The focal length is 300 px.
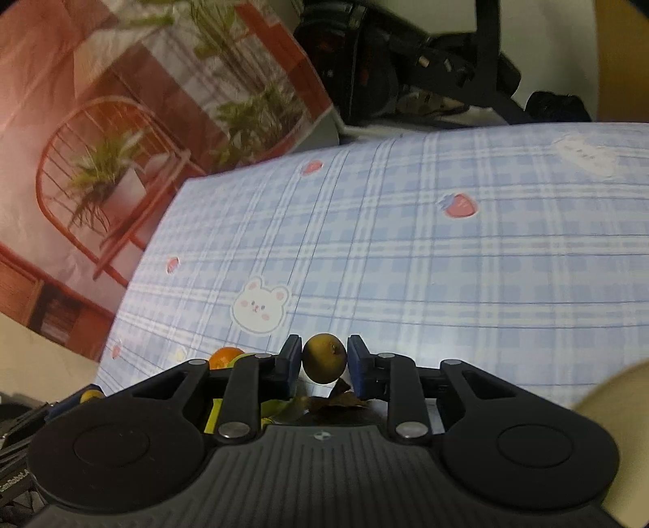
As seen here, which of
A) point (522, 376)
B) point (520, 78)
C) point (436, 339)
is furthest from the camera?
point (520, 78)

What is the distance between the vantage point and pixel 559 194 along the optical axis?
17.6cm

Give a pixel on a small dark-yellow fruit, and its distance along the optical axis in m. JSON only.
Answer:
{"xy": [325, 358], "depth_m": 0.128}

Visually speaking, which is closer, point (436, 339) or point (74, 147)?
point (436, 339)

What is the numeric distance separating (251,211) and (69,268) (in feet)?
2.270

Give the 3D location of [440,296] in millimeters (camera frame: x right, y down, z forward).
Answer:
(80, 20, 191)

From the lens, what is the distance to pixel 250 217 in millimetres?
342

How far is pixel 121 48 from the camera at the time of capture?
49.8cm

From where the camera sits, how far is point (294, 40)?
782 mm

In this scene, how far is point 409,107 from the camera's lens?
1.030 metres

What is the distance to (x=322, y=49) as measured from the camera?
34.04 inches

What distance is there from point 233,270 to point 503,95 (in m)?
0.822

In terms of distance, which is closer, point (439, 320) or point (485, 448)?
point (485, 448)

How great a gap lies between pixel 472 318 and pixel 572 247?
91 mm

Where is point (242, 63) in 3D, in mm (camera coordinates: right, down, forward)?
(-230, -598, 734)

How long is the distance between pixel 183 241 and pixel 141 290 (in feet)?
0.341

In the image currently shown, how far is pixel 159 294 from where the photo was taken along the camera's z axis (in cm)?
36.4

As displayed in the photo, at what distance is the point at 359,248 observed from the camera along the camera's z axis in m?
0.244
